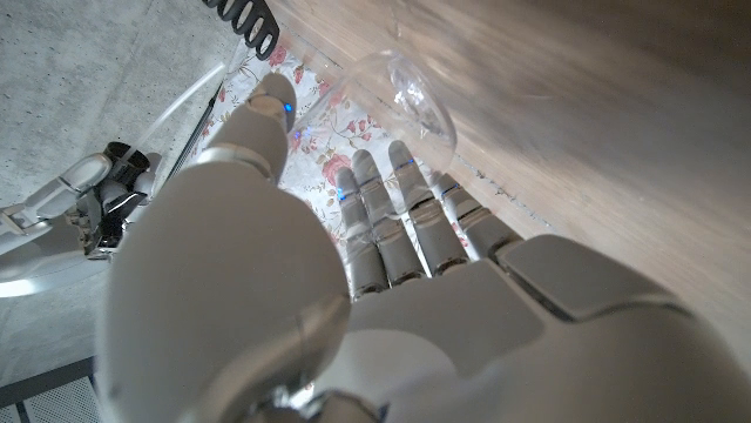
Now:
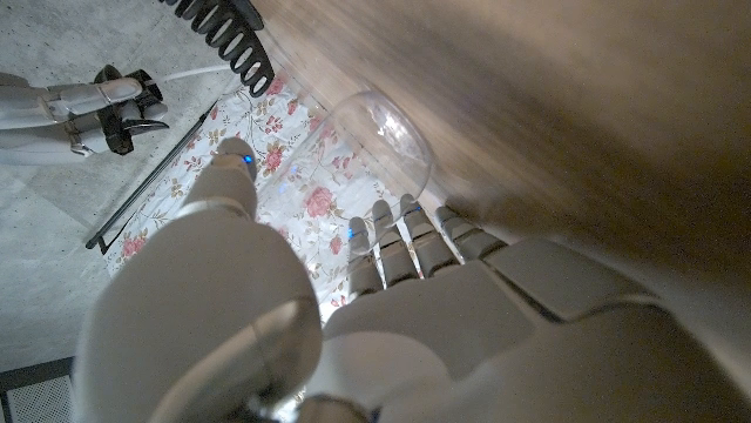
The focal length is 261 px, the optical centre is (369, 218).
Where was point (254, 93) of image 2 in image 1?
[261, 55]
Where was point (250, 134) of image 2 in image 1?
hidden
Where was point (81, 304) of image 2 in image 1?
hidden
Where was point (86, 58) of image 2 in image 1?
[90, 57]
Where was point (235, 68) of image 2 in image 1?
[237, 29]
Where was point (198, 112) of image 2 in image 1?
[207, 96]
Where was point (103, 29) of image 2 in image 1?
[100, 23]
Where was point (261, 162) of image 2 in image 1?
hidden
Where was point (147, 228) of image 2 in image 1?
hidden
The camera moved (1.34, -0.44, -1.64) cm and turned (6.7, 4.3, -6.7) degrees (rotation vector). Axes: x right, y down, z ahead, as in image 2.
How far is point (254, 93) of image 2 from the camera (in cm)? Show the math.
In image 1: (261, 55)
Lens distortion: small, but non-square pixels can throw off triangulation
Depth ~ 27.3 cm
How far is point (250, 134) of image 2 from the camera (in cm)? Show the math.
In image 1: hidden, so can't triangulate
Depth ~ 78.7 cm
